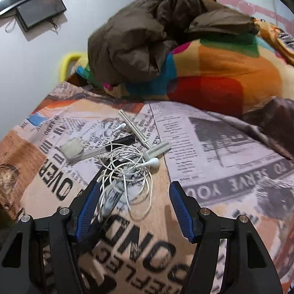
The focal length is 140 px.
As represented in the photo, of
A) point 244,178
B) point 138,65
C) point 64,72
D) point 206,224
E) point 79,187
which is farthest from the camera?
point 64,72

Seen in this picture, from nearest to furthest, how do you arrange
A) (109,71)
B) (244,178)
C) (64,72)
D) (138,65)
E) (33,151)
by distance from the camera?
(244,178) < (138,65) < (109,71) < (33,151) < (64,72)

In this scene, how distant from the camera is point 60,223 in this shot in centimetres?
5.8

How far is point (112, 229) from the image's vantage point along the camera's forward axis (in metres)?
0.145

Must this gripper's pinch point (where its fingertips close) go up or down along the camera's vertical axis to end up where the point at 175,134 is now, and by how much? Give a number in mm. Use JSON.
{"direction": "up", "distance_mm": 57}

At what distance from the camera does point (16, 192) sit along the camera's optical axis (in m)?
0.213

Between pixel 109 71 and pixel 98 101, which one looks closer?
pixel 109 71

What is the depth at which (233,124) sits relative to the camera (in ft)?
0.684

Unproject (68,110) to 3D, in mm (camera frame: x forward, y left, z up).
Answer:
(338, 218, 105)

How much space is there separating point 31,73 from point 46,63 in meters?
0.159

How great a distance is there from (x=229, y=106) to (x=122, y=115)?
0.207 m

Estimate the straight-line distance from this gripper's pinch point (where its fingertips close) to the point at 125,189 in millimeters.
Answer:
47

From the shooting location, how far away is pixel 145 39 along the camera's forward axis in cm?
19.6

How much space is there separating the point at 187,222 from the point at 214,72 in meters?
0.272

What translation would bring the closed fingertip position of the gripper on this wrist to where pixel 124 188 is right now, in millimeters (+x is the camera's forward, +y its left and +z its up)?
(45, 16, -14)

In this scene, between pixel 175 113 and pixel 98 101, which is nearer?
pixel 175 113

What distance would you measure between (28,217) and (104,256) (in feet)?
0.383

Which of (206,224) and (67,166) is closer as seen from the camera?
(206,224)

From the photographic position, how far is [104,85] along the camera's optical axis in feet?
1.537

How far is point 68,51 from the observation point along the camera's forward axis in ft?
2.878

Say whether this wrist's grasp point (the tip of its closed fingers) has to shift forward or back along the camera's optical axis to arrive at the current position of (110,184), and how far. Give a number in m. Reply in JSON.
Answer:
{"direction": "forward", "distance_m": 0.050}

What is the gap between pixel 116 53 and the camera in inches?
8.00

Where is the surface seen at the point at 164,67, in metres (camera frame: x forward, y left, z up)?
(0.266, -0.042, 0.172)

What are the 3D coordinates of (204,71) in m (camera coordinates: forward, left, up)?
(0.238, -0.120, 0.154)

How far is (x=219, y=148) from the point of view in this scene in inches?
6.86

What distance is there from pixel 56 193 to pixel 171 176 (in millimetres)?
189

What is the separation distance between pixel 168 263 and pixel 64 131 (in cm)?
32.9
